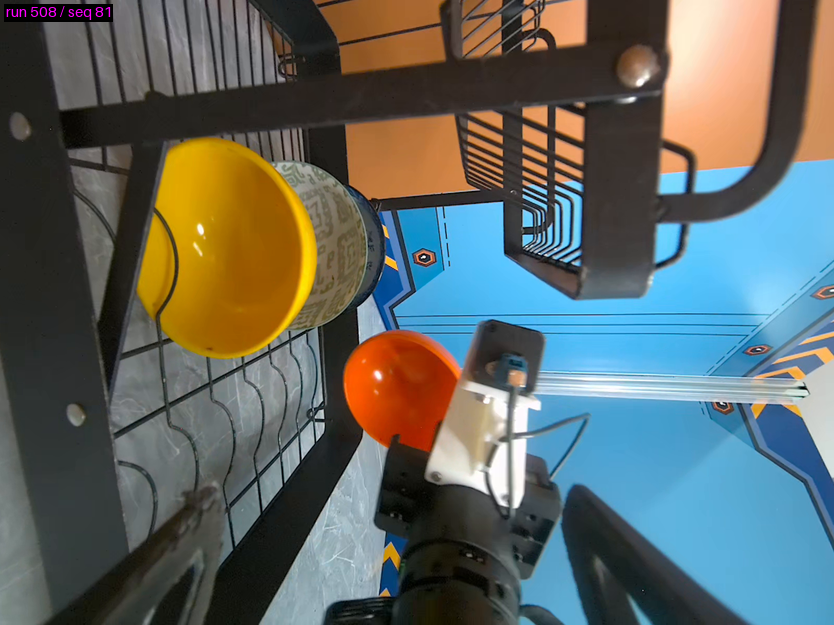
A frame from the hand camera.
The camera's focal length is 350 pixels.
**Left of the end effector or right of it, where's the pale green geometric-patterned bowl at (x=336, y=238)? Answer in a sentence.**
The pale green geometric-patterned bowl at (x=336, y=238) is positioned to the gripper's left.

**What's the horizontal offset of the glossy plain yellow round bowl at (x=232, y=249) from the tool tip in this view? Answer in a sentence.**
The horizontal offset in the image from the tool tip to the glossy plain yellow round bowl at (x=232, y=249) is 96 mm to the left.

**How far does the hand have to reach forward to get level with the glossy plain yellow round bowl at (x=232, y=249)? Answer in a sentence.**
The along-axis distance from the fingertips to the glossy plain yellow round bowl at (x=232, y=249) works out to 144 mm.

